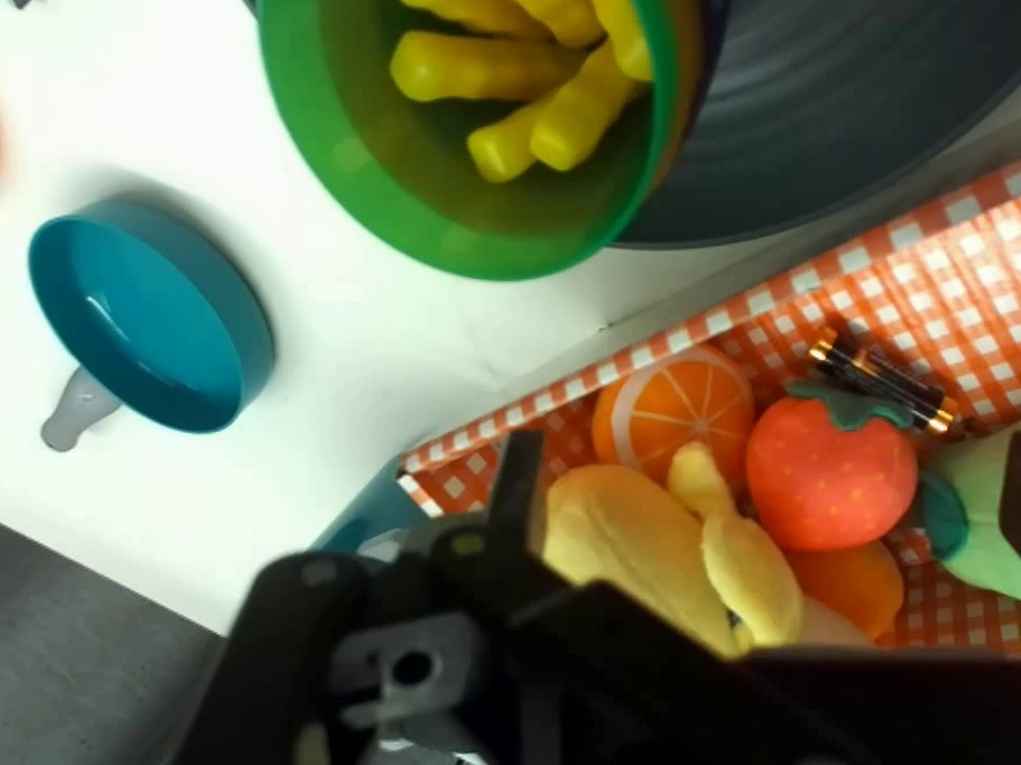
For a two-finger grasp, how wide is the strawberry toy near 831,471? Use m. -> approx. 0.051m
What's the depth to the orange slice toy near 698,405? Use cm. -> approx. 26.6cm
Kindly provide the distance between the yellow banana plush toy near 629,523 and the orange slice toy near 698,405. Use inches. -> approx. 1.8in
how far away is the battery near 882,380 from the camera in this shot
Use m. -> approx. 0.265m
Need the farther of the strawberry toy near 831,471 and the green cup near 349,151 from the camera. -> the strawberry toy
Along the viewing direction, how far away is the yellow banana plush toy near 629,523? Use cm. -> approx. 24.0cm
